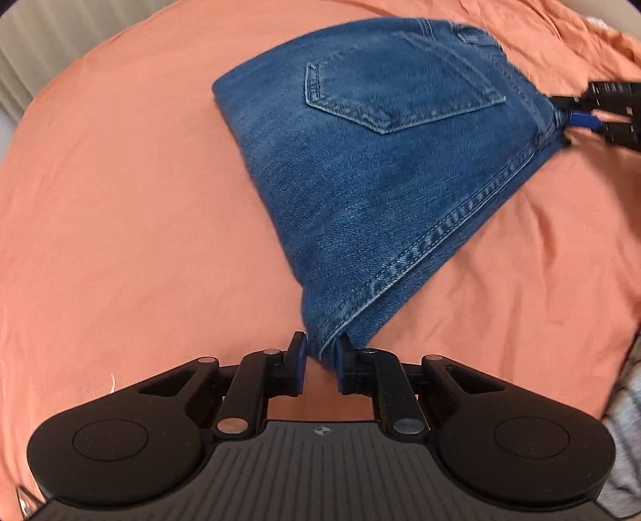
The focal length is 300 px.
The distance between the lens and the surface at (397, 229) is 14.9 centimetres.
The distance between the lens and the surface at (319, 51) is 18.2 centimetres.
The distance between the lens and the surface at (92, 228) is 19.7 centimetres.
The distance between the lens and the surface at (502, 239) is 18.7 centimetres.
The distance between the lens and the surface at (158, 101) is 26.5 centimetres.
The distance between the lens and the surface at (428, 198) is 15.7 centimetres.
